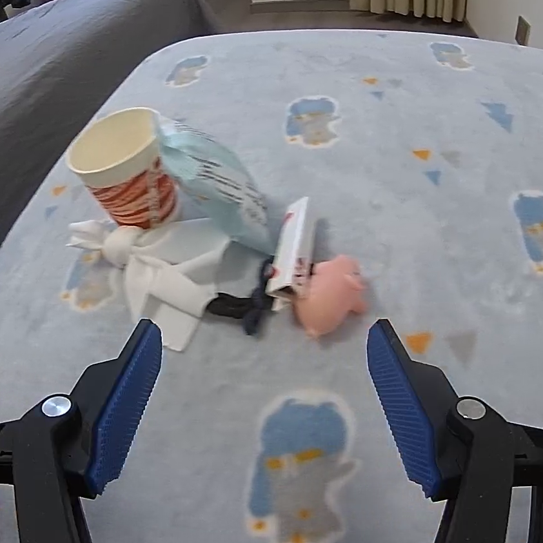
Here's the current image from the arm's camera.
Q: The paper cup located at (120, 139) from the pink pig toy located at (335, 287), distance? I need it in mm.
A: My estimate is 188 mm.
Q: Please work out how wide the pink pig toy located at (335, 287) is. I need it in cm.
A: 4.2 cm
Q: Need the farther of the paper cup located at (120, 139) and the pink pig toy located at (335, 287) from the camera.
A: It's the paper cup.
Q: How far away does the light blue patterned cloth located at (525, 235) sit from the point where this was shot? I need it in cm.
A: Around 24.6 cm.
